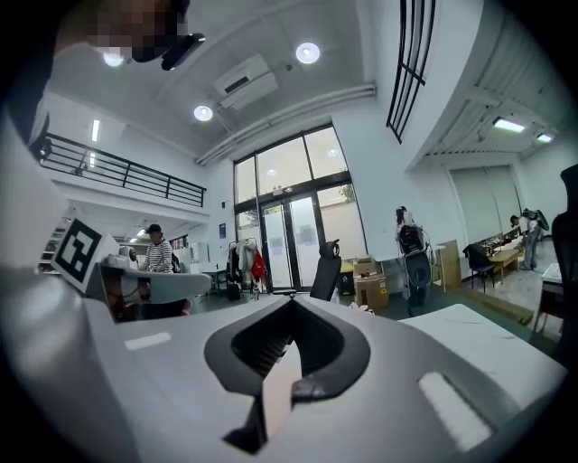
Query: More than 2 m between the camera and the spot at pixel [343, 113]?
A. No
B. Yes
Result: B
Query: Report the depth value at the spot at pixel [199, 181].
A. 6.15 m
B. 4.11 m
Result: B
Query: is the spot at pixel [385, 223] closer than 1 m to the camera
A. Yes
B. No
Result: B
